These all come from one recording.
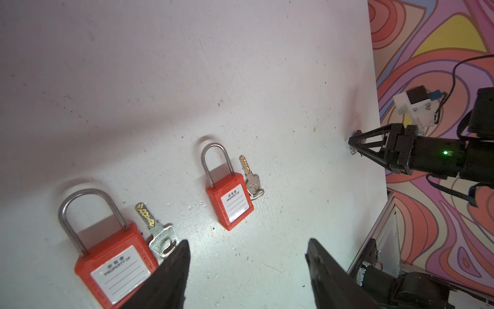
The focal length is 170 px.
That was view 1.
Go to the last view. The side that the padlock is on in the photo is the left.
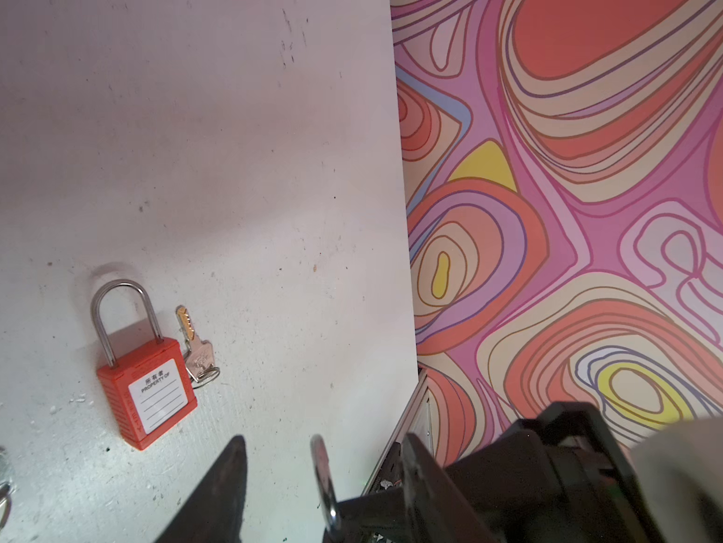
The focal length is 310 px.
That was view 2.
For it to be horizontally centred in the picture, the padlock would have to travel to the right.
